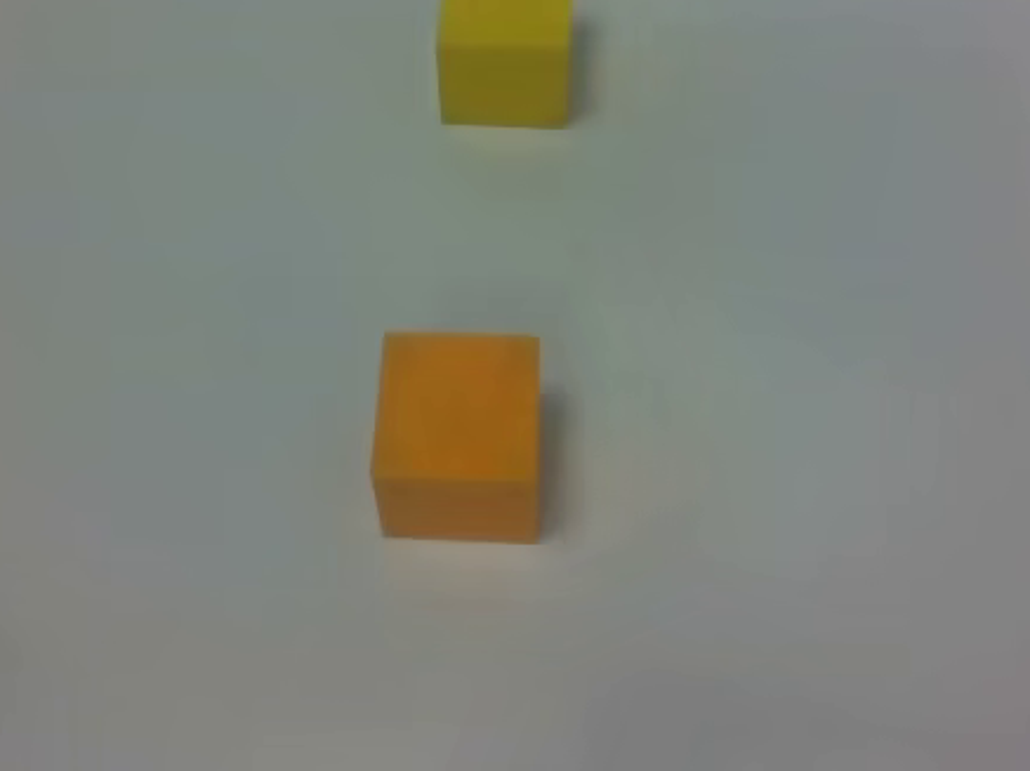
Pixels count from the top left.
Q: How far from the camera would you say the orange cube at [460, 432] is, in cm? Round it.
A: 35 cm
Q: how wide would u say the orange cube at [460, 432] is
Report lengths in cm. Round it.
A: 4 cm
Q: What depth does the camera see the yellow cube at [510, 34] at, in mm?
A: 423 mm
